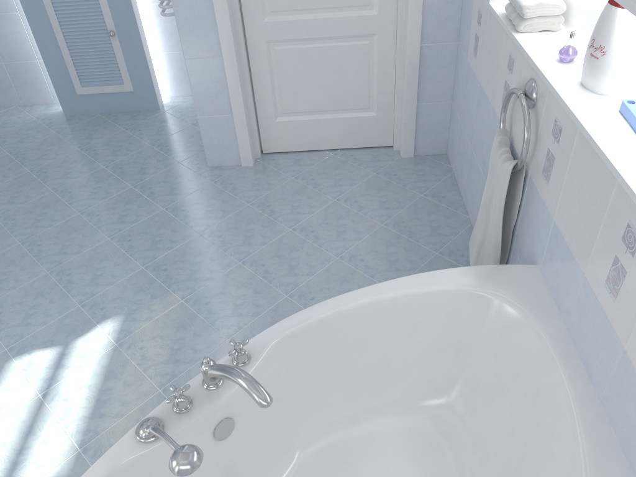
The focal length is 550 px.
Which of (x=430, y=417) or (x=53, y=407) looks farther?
(x=53, y=407)

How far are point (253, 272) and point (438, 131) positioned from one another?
1.40m

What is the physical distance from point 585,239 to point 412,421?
858mm

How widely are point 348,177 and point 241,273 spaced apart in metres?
0.93

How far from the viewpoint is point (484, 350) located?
1837mm

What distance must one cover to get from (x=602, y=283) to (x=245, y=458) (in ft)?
3.72

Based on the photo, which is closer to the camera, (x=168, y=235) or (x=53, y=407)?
(x=53, y=407)

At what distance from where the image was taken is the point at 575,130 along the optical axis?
153 centimetres

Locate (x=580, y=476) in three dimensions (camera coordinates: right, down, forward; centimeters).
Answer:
(63, 57, 133)

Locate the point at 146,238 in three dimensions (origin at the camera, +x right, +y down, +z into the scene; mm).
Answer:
(-884, -2, 2836)

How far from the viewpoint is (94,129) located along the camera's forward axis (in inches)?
149

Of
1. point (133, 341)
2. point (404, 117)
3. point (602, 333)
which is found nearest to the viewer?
point (602, 333)

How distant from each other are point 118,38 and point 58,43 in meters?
0.41

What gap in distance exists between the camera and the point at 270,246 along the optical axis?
8.94 ft

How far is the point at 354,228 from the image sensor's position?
9.17 feet

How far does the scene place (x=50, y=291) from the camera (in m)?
2.57

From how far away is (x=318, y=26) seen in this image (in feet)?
9.52

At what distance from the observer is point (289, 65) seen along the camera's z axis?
9.98 ft

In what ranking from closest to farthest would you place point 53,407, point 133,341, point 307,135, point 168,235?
point 53,407, point 133,341, point 168,235, point 307,135

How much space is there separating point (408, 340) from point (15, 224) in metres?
2.29

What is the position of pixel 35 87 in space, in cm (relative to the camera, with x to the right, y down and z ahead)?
(-208, -111, 405)

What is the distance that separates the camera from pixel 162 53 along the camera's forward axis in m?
3.90

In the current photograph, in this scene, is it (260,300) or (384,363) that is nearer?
(384,363)
